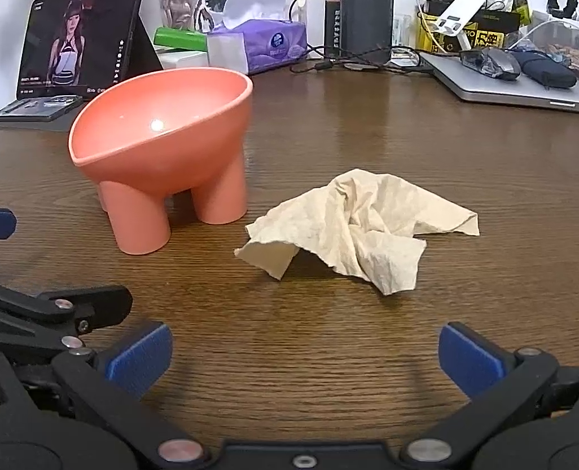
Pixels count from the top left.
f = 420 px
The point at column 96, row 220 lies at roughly 311mm from the camera.
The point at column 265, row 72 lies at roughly 639mm from the camera.
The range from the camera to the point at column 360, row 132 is 428mm.
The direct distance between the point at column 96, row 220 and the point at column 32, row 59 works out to 534mm.
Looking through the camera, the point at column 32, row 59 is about 614mm away.
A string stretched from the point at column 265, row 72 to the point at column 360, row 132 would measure 284mm.
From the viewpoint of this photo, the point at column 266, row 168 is 368mm away.
